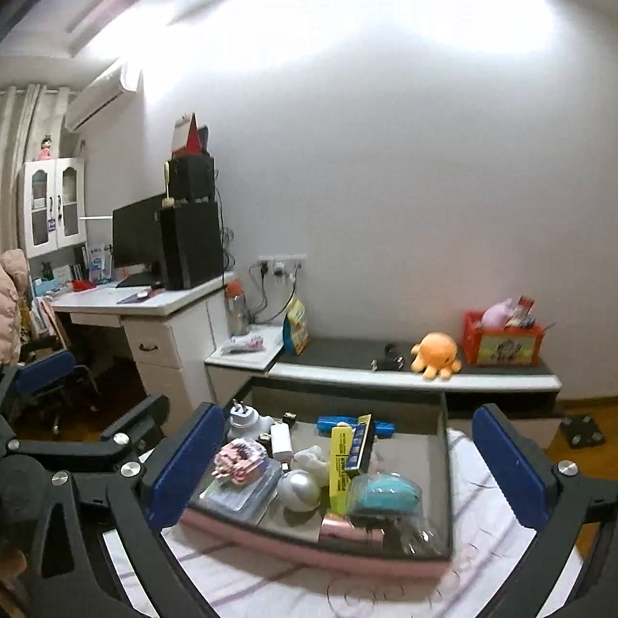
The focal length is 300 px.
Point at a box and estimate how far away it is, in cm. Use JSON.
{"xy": [511, 345], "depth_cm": 105.2}
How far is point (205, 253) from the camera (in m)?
1.184
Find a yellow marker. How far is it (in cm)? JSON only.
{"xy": [340, 434], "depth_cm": 28.9}
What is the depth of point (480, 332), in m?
1.060
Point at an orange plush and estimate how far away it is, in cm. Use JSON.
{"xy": [436, 353], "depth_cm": 104.1}
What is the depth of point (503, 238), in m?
1.115
